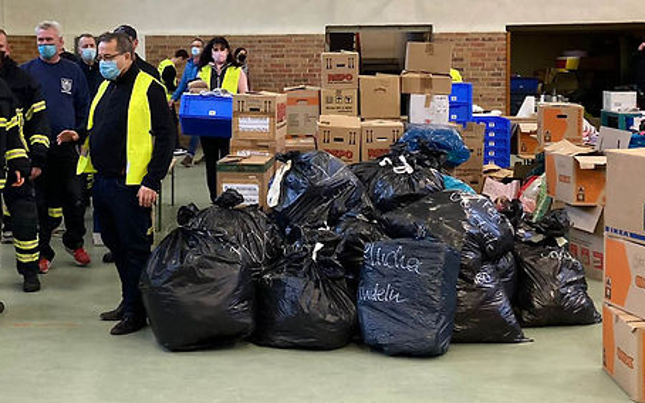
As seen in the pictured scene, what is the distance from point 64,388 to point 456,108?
5178 mm

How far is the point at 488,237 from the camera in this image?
16.9 feet

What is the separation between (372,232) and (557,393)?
1.34m

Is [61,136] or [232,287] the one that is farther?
[61,136]

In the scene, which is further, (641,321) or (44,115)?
(44,115)

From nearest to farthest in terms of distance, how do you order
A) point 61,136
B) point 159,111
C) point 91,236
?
point 159,111 → point 61,136 → point 91,236

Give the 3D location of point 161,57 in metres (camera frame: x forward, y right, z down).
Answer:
(14.06, -2.21, -1.97)

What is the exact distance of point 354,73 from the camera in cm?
824

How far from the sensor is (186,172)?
1189cm

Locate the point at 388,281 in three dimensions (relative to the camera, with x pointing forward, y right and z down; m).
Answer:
(4.72, 0.30, 0.36)

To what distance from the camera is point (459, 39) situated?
46.4 feet

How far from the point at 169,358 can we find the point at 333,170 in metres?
1.56

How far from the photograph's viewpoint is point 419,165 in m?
5.88

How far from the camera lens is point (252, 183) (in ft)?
19.3

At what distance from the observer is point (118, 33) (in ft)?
17.0

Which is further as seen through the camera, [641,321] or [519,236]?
[519,236]

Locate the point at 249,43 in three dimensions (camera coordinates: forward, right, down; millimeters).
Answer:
(14094, -1000, -2161)

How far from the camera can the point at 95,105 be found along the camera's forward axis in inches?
206

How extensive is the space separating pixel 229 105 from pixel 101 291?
1.57 metres

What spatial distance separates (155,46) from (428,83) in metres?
6.64

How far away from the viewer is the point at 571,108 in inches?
362

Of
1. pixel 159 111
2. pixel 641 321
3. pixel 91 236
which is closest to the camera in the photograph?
pixel 641 321

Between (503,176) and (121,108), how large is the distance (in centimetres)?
398
